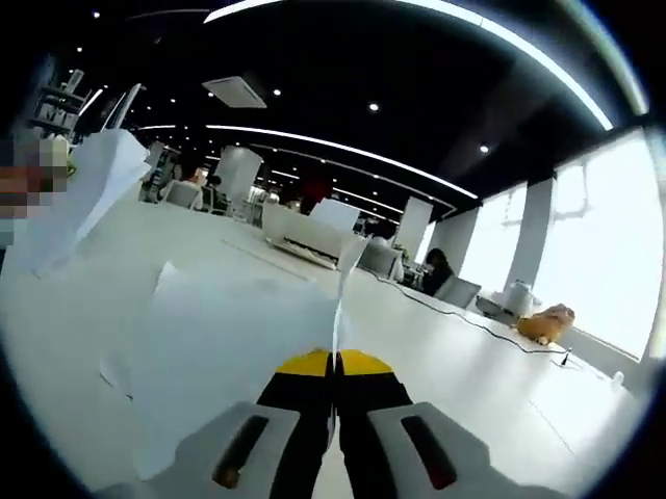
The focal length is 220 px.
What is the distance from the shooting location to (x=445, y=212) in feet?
18.597

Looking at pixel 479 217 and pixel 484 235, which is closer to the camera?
pixel 484 235

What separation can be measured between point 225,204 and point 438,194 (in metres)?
4.779

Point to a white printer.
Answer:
(307,237)

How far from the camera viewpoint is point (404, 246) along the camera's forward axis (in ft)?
17.948

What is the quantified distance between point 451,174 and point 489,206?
3.265 ft

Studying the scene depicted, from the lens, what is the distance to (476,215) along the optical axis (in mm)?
3929

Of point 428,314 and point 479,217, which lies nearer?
point 428,314

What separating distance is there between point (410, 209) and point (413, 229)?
524 millimetres

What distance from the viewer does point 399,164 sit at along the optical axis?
385.8 centimetres

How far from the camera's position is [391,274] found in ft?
6.970

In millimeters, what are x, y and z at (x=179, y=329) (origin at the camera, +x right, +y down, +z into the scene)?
(-138, 69, 153)

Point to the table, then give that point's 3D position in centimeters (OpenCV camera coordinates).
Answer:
(489,385), at (23.6, 20.0, 22.2)

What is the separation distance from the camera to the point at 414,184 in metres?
4.944

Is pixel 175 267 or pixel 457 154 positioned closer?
pixel 175 267

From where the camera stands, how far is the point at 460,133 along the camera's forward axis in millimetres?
2435

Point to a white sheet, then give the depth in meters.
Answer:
(224, 338), 0.176 meters

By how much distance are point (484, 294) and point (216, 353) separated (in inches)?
133.76

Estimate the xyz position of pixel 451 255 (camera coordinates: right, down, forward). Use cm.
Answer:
(278.7, 5.7, 467.2)

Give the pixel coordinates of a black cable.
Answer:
(458,312)

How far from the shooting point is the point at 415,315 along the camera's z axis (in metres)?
0.530
